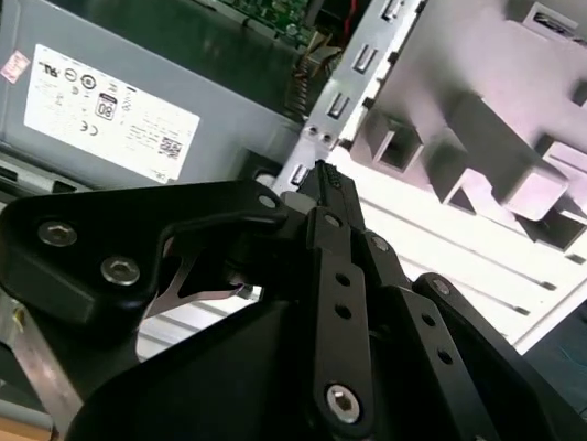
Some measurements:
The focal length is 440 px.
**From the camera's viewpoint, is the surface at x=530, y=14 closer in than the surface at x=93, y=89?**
no

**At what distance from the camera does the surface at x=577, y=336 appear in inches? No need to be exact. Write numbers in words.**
sixty-three inches

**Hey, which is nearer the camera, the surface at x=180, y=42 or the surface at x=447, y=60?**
the surface at x=180, y=42

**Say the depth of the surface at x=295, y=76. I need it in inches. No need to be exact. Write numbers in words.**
ten inches

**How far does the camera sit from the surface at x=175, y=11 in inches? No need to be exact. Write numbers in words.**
eleven inches

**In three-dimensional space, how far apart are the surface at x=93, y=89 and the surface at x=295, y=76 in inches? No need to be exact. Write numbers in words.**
five inches

